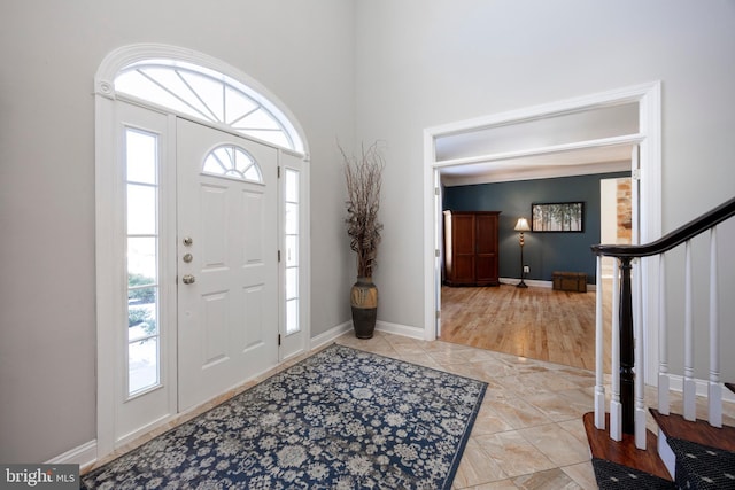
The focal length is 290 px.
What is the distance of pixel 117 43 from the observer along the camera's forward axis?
1.67 m

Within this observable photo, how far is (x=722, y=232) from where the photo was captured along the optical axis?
2.11 meters

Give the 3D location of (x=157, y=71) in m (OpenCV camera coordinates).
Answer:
(-1.40, -1.16, 1.94)

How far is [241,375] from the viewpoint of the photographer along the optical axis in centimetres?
238

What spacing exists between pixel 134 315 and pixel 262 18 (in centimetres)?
258

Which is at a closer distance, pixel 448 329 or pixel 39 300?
pixel 39 300

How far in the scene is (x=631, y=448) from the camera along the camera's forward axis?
4.58ft

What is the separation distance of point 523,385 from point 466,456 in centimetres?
104

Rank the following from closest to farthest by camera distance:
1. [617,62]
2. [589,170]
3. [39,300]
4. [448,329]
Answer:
1. [39,300]
2. [617,62]
3. [448,329]
4. [589,170]

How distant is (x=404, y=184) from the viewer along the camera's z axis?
341cm

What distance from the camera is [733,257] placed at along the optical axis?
2090 millimetres

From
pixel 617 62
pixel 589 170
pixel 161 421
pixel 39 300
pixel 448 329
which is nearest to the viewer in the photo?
pixel 39 300

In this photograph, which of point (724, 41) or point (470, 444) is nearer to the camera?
point (470, 444)

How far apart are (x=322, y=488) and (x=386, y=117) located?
348cm

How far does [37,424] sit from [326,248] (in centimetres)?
235

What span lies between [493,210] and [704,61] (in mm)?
5005

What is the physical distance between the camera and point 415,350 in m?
3.03

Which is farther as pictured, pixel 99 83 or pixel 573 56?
pixel 573 56

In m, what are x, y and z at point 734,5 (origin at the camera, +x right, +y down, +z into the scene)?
(2.64, -1.72, 2.09)

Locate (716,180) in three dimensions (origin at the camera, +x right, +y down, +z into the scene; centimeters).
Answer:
(257, -47, 214)

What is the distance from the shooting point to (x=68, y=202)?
1.50 m

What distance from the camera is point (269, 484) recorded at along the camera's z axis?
1.40 meters

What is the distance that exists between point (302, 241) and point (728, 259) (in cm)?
339
